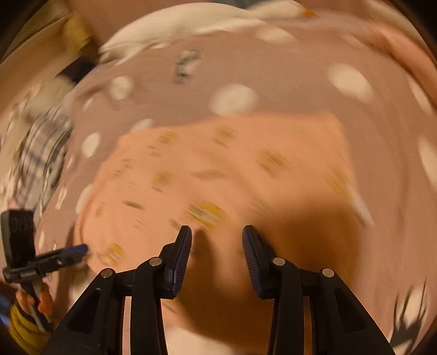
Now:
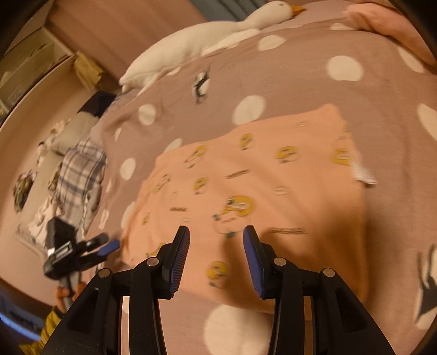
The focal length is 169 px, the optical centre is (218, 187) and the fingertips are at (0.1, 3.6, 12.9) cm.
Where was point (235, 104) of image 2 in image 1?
[219, 91]
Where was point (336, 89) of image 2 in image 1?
[338, 99]
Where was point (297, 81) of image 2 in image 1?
[295, 81]
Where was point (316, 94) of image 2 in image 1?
[314, 99]
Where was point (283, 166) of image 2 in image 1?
[264, 173]
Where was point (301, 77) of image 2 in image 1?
[301, 78]
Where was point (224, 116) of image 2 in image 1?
[204, 102]
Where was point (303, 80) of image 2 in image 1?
[302, 82]
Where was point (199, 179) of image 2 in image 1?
[163, 170]
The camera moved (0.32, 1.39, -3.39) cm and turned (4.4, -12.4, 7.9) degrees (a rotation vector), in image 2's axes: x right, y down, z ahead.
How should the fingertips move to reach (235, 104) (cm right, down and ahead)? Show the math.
In image 1: (219, 91)
Lens distortion: too large to triangulate
Estimated depth ≈ 28.6 cm
Right of the camera ≈ 3.2 cm
Down from the camera ≈ -15.4 cm
Offset = (right, down, depth) − fingertips = (3.2, -15.4, 28.6) − (0.1, 3.6, 12.9) = (3.1, -19.0, 15.7) cm
Between the fingers? no
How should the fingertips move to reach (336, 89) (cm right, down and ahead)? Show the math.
In image 1: (338, 99)
Lens distortion: too large to triangulate
Estimated depth ≈ 17.1 cm
Right of the camera ≈ 17.4 cm
Down from the camera ≈ -14.5 cm
Offset = (right, down, depth) − fingertips = (17.4, -14.5, 17.1) − (0.1, 3.6, 12.9) = (17.3, -18.1, 4.2) cm
Between the fingers? no
